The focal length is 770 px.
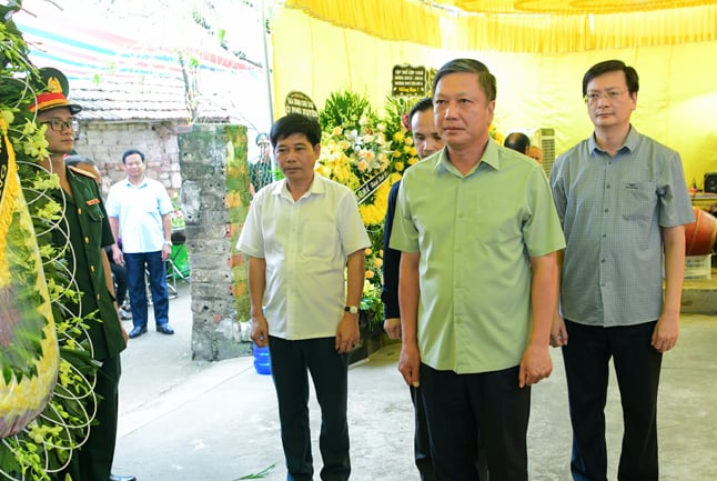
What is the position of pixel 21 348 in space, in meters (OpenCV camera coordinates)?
(-0.90, 0.29, 2.13)

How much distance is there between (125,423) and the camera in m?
4.47

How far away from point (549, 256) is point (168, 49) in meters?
4.20

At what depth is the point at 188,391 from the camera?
500 centimetres

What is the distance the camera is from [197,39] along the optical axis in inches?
226

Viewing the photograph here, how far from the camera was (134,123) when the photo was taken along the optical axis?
10277 millimetres

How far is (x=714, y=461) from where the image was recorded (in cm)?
342

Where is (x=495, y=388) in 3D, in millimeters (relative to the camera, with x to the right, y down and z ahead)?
(418, 450, 2326)

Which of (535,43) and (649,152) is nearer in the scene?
(649,152)

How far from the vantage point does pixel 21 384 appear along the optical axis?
6.85 feet

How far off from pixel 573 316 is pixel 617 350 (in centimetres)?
20

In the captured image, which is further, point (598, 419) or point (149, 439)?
point (149, 439)

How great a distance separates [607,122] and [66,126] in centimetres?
195

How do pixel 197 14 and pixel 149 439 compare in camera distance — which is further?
pixel 197 14

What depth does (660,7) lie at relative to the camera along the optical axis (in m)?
9.50

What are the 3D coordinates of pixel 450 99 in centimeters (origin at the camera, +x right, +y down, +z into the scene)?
(27, -41, 227)

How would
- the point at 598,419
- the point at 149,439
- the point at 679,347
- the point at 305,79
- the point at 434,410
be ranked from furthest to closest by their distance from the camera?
the point at 305,79, the point at 679,347, the point at 149,439, the point at 598,419, the point at 434,410

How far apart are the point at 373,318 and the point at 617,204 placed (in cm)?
309

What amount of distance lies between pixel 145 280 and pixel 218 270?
1.99 m

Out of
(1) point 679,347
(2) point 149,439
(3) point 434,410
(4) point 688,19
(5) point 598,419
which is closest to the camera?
(3) point 434,410

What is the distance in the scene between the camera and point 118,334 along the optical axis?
3.16 m

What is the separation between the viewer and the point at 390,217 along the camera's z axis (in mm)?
2999

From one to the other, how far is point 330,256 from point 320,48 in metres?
4.18
